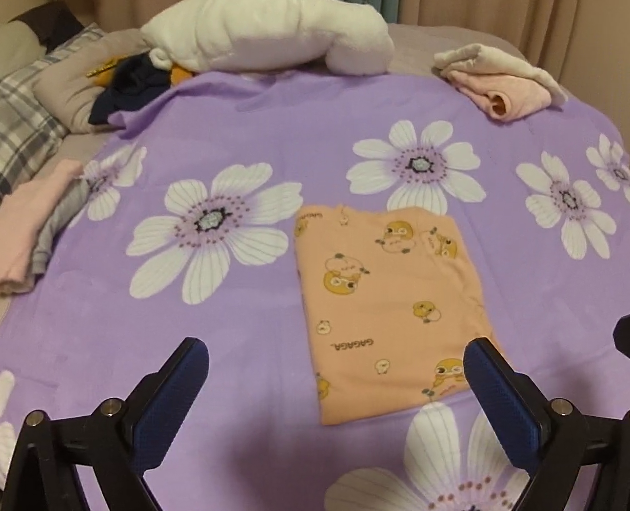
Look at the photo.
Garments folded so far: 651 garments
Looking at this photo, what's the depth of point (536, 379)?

about 25.1 centimetres

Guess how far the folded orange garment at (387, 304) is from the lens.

about 29.5 centimetres

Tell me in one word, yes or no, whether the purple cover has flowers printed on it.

Yes

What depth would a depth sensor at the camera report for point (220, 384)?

about 27.2 centimetres

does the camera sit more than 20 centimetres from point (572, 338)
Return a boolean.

true

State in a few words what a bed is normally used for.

Sleeping or resting

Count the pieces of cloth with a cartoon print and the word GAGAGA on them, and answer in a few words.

One piece

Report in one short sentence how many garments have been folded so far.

So far, 651 garments have been folded.

